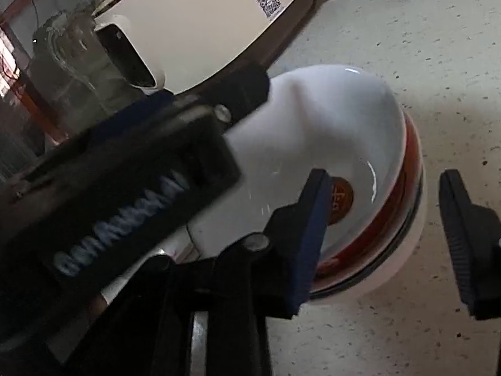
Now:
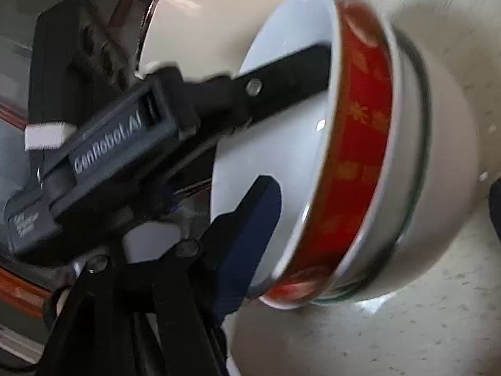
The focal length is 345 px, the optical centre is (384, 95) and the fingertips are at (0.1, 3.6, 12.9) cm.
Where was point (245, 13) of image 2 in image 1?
[225, 24]
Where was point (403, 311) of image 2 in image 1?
[310, 327]
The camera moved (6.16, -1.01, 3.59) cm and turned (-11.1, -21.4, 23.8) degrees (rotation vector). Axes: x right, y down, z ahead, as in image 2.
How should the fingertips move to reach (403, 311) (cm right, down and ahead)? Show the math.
In image 1: (310, 327)
Lens distortion: large, but it has little effect on this depth
Without the rotation = (310, 327) rotated by (11.1, 21.4, -23.8) degrees = (519, 231)
Parallax in x = 519 - 403 = 116 px
Pixels from centre = 519 - 384 = 135 px
Depth = (focal length * move right - pixels from centre * move ahead) / parallax = (345 * 6.16 - 135 * 3.59) / 116 = (2125.2 - 484.65) / 116 = 1640.55 / 116 = 14.1 cm
Right of the camera: about 0.9 cm
Down from the camera: about 10.3 cm
Offset = (right, down, depth) - fingertips = (0.9, 10.3, 14.1) - (0.1, 3.6, 12.9) = (0.8, 6.7, 1.2) cm
Between the fingers? no
